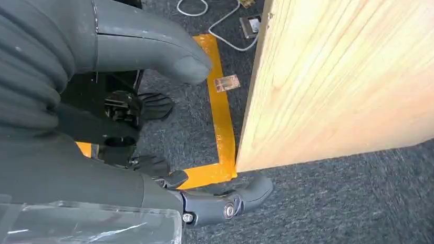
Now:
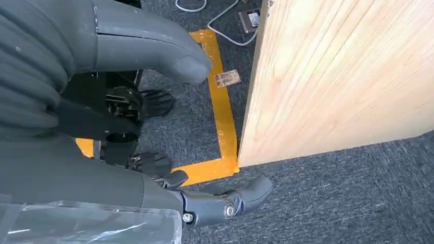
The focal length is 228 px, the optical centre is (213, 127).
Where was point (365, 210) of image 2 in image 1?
[362, 218]
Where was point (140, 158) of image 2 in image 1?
[137, 161]
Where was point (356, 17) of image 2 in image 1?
[355, 30]
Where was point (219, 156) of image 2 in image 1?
[217, 161]
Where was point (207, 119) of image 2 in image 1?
[206, 123]
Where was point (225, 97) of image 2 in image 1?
[224, 102]
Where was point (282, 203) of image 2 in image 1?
[280, 209]
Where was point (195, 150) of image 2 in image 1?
[193, 154]
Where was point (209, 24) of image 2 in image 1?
[210, 29]
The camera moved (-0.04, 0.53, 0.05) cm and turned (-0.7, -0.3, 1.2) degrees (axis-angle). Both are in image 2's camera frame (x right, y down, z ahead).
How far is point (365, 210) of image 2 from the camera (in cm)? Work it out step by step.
Same point in image 1: (362, 218)
Lens distortion: small
Corrected for the turn = (362, 218) rotated by (0.7, 0.3, -1.2) degrees = (365, 212)
Shift in y = 212 - 210 = 2 px, too small to triangulate
Estimated depth ≈ 69.2 cm
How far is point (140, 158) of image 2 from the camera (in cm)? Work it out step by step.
Same point in image 1: (137, 161)
Lens distortion: small
Corrected for the turn = (137, 161) rotated by (0.7, 0.3, -1.2) degrees = (139, 160)
Shift in y = 160 - 158 = 2 px, too small to triangulate
Estimated depth ≈ 75.4 cm
